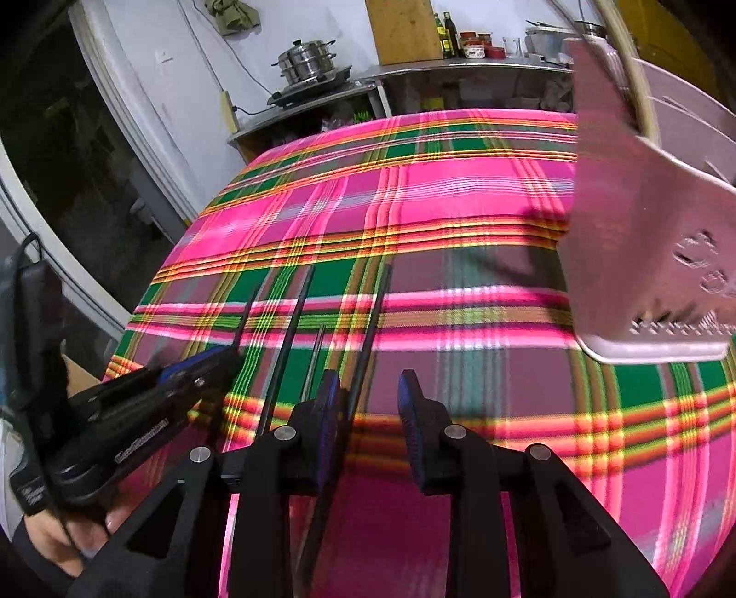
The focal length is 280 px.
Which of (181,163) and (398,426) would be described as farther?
(181,163)

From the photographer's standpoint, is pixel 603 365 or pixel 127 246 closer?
pixel 603 365

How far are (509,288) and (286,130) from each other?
1.425 metres

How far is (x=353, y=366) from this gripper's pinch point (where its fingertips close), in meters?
0.029

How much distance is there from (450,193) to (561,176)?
11.9cm

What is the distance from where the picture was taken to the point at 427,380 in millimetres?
138

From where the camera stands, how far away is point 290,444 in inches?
2.89

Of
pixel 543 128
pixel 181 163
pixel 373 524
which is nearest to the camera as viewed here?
pixel 373 524

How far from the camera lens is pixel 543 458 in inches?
2.42

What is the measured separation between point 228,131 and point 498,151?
1.321 m

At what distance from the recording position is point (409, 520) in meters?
0.100

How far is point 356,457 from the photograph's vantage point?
0.125 m

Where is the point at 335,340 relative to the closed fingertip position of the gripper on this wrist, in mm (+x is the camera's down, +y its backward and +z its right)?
(-18, -41, -20)

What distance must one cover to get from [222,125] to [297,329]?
135.8 centimetres

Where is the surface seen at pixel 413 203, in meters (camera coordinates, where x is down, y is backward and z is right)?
(-0.090, -0.227, 0.040)

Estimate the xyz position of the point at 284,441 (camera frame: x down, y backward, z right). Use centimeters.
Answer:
(3.9, -7.4, -2.4)

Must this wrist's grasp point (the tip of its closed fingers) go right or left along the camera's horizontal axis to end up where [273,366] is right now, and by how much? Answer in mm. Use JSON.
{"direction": "left", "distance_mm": 61}

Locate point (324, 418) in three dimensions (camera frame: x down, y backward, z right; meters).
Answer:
(0.037, -0.089, -0.014)

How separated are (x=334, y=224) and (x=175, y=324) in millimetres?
187

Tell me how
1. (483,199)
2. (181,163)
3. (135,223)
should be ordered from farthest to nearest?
(135,223), (181,163), (483,199)

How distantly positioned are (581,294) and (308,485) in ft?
0.523

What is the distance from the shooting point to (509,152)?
243mm

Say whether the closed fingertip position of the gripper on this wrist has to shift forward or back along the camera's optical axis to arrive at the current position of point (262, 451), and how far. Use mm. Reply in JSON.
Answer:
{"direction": "back", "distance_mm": 60}

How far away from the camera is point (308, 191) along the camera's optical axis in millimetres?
303

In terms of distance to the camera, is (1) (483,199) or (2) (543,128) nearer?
(1) (483,199)

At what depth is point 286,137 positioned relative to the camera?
3.928 ft

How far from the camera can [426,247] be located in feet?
0.632
